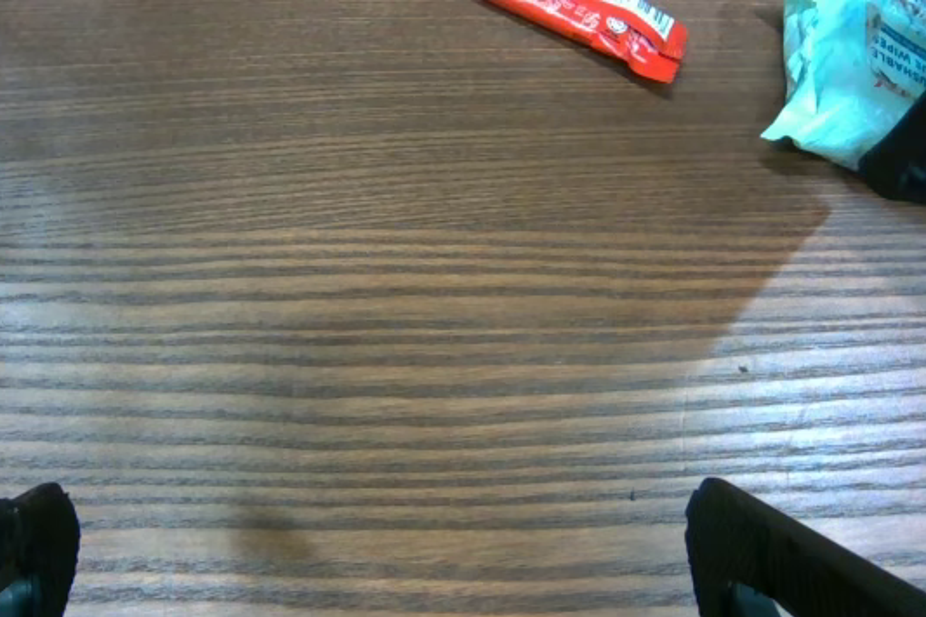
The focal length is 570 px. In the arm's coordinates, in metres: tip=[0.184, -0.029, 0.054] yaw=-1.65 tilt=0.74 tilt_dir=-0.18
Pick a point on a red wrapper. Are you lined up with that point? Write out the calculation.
Red wrapper: at (624, 26)
Spot straight below the gripper: (371, 498)
Gap right in the image ≈ 0.088 m
Gap up in the image ≈ 0.164 m
Image right, in the arm's axes = (cos(yaw), sin(yaw)) = (cos(-1.65), sin(-1.65)) = (-0.079, -0.997)
Image up, in the arm's axes = (-sin(yaw), cos(yaw)) = (0.997, -0.079)
Move = gap right · image right + gap up · image up = 0.088 · (-0.079, -0.997) + 0.164 · (0.997, -0.079) = (0.157, -0.101) m
Target = tip + move = (0.184, -0.029) + (0.157, -0.101) = (0.341, -0.130) m
Length of the move = √(0.157² + (-0.101)²) = 0.187 m
Lined up (within 0.02 m)? 0.187 ≥ 0.02, so no
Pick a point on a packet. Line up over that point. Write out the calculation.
Packet: at (867, 46)
Spot straight below the gripper: (371, 498)
Gap right in the image ≈ 0.167 m
Gap up in the image ≈ 0.150 m
Image right, in the arm's axes = (cos(yaw), sin(yaw)) = (cos(-1.65), sin(-1.65)) = (-0.079, -0.997)
Image up, in the arm's axes = (-sin(yaw), cos(yaw)) = (0.997, -0.079)
Move = gap right · image right + gap up · image up = 0.167 · (-0.079, -0.997) + 0.150 · (0.997, -0.079) = (0.136, -0.178) m
Target = tip + move = (0.184, -0.029) + (0.136, -0.178) = (0.320, -0.207) m
Length of the move = √(0.136² + (-0.178)²) = 0.224 m
Lined up before moving (within 0.02 m)? 0.224 ≥ 0.02, so no
